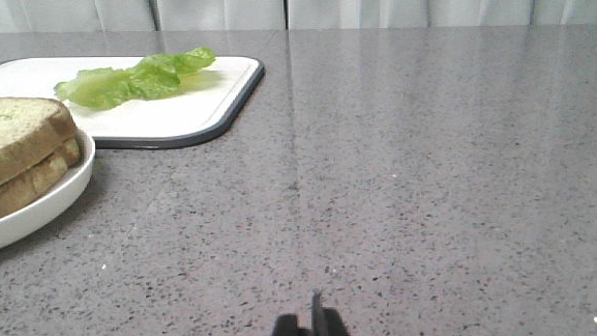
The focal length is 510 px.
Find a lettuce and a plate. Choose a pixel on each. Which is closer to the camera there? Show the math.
Lettuce: at (99, 88), depth ~ 44.3 cm
Plate: at (11, 228), depth ~ 26.7 cm
Compare the depths: 26.7 < 44.3
Closer: plate
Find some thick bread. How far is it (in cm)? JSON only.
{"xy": [17, 131], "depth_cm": 30.8}
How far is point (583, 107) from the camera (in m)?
0.424
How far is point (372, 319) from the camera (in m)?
0.216
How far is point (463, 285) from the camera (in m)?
0.234
